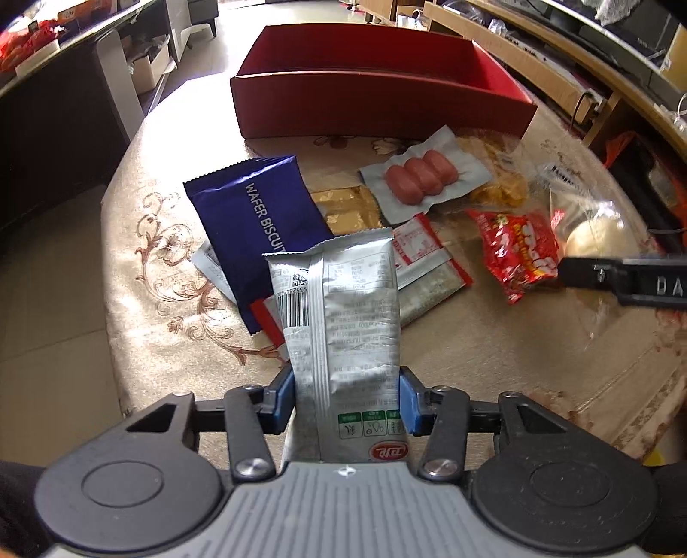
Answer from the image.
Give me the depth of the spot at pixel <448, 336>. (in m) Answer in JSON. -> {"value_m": 0.194}
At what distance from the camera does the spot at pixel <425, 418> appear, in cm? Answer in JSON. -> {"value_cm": 9.8}
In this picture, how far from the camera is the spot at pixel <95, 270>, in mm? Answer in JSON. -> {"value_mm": 474}
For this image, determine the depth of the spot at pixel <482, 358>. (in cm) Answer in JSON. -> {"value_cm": 18.8}
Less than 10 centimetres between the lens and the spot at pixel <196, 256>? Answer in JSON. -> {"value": false}
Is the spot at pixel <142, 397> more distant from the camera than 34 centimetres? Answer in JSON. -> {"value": false}
